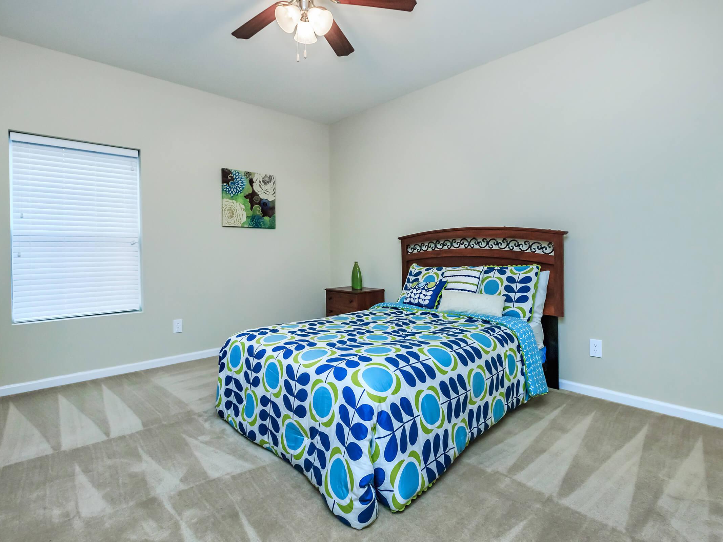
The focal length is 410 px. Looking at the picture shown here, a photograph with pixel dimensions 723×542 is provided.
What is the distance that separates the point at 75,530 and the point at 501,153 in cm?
338

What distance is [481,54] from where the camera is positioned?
315 cm

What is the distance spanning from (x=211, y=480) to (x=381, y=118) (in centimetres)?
360

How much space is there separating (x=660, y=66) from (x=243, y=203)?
3.47m

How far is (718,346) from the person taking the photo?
234cm

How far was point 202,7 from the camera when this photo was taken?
2499mm

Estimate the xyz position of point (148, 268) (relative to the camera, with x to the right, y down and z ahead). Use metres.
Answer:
(-1.85, -0.02, 3.53)

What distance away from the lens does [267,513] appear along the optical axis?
5.19 ft

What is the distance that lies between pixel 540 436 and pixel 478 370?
56cm

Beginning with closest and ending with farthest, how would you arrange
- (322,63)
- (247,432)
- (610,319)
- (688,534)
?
(688,534)
(247,432)
(610,319)
(322,63)

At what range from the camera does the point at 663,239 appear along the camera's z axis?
2.49m

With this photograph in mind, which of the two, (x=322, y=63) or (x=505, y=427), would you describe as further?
(x=322, y=63)

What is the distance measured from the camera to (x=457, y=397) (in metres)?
1.88

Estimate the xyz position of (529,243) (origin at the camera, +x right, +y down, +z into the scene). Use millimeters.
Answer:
(1264, -205, 3066)

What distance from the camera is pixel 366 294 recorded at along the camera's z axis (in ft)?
13.2

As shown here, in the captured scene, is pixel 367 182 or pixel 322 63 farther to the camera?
pixel 367 182

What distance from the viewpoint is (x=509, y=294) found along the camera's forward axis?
2.90m

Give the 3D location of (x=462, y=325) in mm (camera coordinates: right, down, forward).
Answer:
(624, 336, 2511)

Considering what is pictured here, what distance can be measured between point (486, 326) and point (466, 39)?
204 cm

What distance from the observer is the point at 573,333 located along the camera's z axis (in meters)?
2.91

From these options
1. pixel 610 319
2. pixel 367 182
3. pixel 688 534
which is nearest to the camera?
pixel 688 534

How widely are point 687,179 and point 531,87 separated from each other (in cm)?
124

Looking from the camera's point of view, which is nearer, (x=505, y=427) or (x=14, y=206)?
(x=505, y=427)
